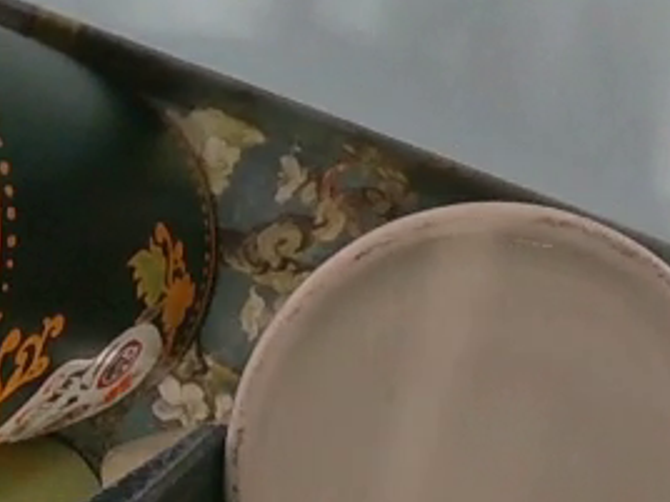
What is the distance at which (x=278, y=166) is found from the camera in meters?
0.285

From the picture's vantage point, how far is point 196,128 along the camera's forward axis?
291 millimetres

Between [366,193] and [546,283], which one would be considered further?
[366,193]

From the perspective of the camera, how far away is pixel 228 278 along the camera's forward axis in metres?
0.289

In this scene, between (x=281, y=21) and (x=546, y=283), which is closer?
(x=546, y=283)

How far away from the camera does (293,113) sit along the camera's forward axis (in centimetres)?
28.0

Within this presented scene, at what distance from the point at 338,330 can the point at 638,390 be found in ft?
0.139

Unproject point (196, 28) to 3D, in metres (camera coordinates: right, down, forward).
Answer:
(-0.038, -0.063, 0.295)

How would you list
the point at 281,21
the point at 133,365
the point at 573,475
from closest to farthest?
1. the point at 573,475
2. the point at 133,365
3. the point at 281,21

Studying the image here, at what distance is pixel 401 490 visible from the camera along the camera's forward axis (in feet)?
0.442

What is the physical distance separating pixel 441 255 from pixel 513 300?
1.2cm

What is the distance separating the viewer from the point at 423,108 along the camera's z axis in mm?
278

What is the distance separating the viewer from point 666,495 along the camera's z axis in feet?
0.419

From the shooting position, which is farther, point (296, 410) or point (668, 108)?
point (668, 108)

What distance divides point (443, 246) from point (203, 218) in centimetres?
15.0

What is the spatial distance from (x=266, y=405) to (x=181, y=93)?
6.59 inches

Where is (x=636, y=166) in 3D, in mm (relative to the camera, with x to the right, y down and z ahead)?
(83, -24, 263)

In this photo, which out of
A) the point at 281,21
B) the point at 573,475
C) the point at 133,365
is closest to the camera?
the point at 573,475

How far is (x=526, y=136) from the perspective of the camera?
27.0 centimetres

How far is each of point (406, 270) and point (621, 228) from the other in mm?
141

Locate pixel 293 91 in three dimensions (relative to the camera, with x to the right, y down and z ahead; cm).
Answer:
(-1.1, -4.5, 28.8)

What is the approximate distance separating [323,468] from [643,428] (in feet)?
0.147

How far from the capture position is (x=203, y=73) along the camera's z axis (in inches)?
10.98
